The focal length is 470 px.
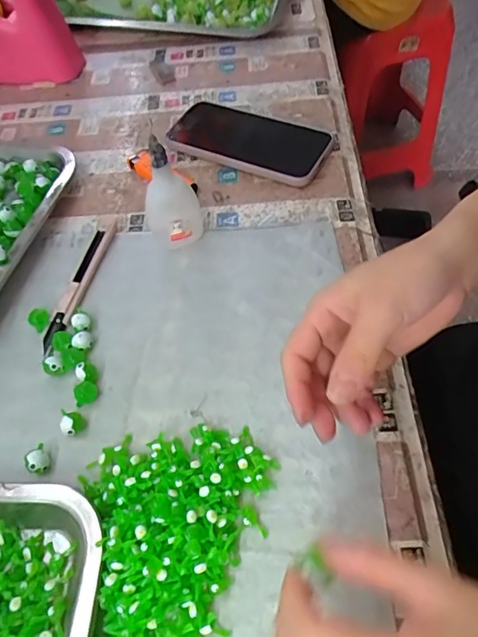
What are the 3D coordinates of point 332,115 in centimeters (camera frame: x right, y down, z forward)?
(10.0, -21.7, 50.3)

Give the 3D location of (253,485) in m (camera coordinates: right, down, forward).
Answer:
(0.009, 0.104, 0.292)

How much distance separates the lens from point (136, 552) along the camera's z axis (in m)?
0.258

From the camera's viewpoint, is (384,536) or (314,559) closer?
(314,559)

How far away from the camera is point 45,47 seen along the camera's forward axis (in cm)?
62.8

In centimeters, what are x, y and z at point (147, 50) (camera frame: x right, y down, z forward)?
(-11.9, -34.9, 61.1)

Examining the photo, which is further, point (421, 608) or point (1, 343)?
point (1, 343)

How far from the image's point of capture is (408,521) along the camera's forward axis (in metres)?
0.276

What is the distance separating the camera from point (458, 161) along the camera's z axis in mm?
1653

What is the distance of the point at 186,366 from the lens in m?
0.349

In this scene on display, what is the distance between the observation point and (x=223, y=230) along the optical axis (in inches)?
16.73

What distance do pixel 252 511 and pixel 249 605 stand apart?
0.159 ft

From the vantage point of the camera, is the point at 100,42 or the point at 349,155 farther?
the point at 100,42

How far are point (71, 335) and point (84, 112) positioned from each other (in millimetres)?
322

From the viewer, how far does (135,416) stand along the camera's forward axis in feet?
1.076

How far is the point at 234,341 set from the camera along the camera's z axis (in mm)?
360

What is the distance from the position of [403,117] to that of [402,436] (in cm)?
171.8

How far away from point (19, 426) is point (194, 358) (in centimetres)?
13.3

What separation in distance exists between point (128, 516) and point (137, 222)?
27.0cm

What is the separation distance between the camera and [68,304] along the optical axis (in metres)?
0.382

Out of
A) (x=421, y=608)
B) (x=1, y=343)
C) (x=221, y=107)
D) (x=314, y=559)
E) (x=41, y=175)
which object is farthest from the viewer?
(x=221, y=107)

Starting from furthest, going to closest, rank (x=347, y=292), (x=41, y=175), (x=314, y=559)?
(x=41, y=175), (x=347, y=292), (x=314, y=559)

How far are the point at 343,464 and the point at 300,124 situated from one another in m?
0.357
